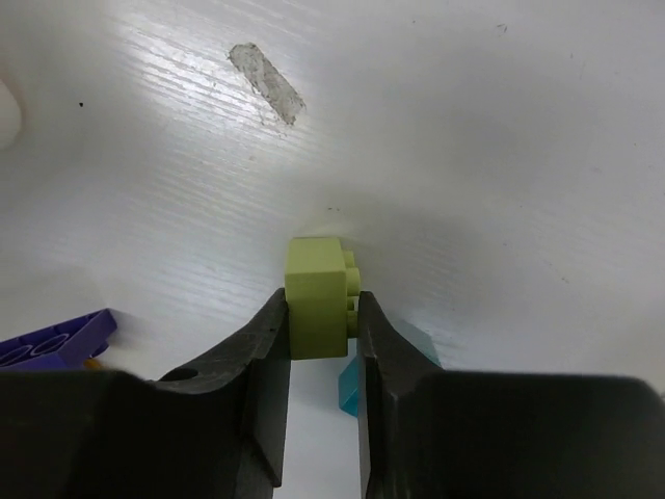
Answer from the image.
### Where along the depth axis is the spot at x=402, y=84, counting from the camera? Report lengths in inches.
5.4 in

### How much distance separates the camera from the spot at x=513, y=343? Report lengths in inches.
6.8 in

### Guess how far the spot at x=50, y=156 is from the lens. Report lengths in inches.
5.6 in

### How far away from the viewer does the spot at x=213, y=468 sit? Report lengths in inches.
2.4 in

### At what distance from the camera does the spot at x=90, y=143 appear? Report lengths in inches.
5.5 in

